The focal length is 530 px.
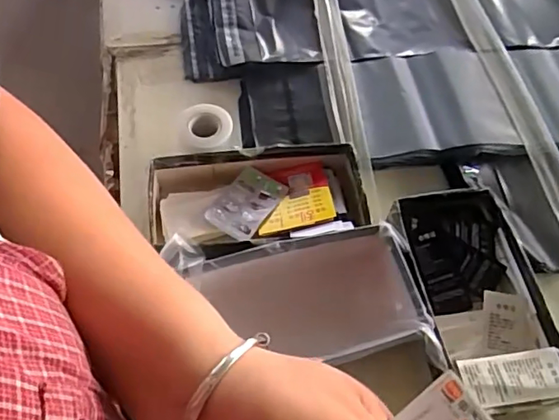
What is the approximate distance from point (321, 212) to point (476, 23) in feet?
1.234

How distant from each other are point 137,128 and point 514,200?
17.64 inches

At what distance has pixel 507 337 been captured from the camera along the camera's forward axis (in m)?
0.506

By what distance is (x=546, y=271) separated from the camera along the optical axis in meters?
0.576

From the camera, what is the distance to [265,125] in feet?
2.101

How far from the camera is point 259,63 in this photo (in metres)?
0.686

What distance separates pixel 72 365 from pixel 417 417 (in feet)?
0.530

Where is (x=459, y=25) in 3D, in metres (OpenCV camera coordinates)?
(0.240, -0.246, 0.726)

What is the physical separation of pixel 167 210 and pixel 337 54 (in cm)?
31.1

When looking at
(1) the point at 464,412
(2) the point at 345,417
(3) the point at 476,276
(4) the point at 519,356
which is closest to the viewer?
(2) the point at 345,417

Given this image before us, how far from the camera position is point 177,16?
759 millimetres

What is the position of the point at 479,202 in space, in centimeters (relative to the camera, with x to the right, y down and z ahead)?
(20.6, -0.8, 56.6)

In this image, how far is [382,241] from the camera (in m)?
0.520

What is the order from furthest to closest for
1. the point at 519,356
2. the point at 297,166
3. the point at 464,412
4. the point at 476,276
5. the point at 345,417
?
the point at 297,166 → the point at 476,276 → the point at 519,356 → the point at 464,412 → the point at 345,417

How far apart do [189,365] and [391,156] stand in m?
0.437

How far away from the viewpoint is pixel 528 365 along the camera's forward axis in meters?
0.468

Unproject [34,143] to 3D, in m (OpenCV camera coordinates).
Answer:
(-0.142, -0.039, 0.301)

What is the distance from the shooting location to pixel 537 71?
0.721 meters

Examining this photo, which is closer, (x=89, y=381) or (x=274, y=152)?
(x=89, y=381)

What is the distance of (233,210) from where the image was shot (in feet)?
1.828

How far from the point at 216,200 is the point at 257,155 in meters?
0.066

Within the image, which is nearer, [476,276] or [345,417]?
[345,417]
